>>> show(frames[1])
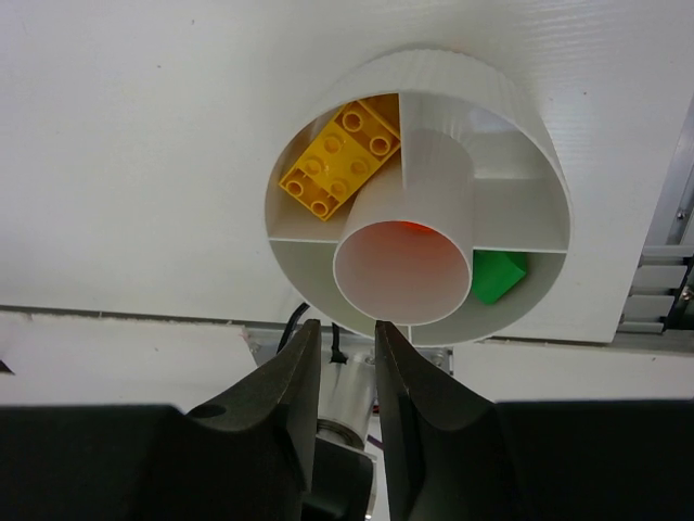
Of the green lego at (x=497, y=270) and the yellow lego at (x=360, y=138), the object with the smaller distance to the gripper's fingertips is the yellow lego.
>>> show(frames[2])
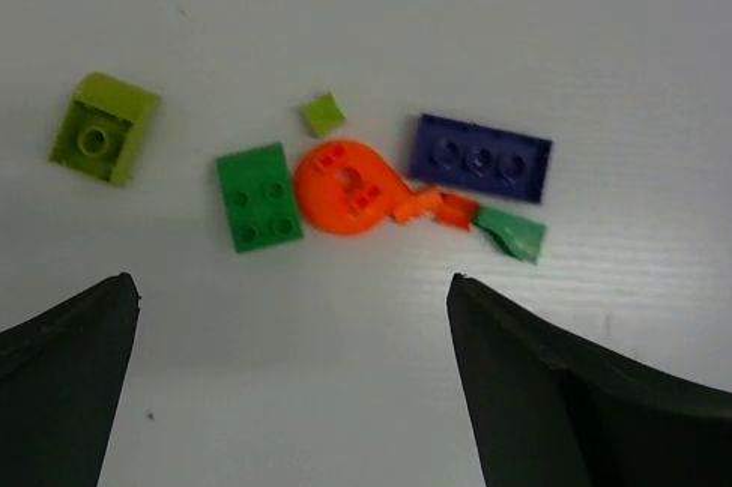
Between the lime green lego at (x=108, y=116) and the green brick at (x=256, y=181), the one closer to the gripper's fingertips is the green brick.
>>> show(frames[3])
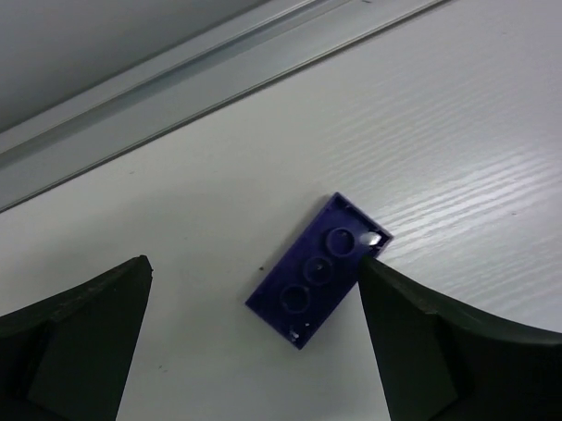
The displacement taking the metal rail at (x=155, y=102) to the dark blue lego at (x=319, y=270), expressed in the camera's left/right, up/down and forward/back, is 82 mm right, 84 mm down and 22 mm back.
